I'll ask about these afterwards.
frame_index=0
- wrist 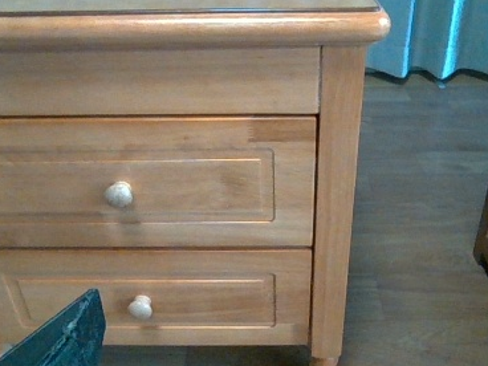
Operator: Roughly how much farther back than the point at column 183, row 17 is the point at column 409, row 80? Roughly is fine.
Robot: 117 centimeters
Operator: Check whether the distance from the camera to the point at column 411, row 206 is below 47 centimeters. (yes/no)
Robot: no
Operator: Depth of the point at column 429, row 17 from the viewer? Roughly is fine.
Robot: 150 centimeters
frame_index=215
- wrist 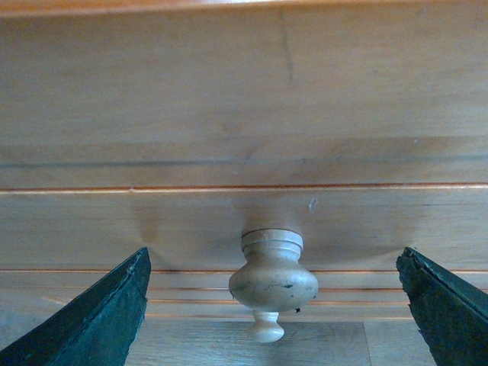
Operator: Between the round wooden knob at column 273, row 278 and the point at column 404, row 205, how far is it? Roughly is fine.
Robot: 4 centimeters
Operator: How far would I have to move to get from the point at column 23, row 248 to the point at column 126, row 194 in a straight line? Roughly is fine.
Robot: 6 centimeters
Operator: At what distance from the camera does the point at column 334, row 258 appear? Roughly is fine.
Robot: 11 centimeters
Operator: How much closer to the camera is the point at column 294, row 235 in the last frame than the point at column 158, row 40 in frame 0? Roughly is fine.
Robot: 34 centimeters
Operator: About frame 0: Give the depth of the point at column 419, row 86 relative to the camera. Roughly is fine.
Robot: 154 centimeters
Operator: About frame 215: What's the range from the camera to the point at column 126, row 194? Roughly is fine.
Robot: 7 centimeters
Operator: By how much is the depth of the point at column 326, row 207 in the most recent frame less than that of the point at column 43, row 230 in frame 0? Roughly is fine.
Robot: 47 centimeters
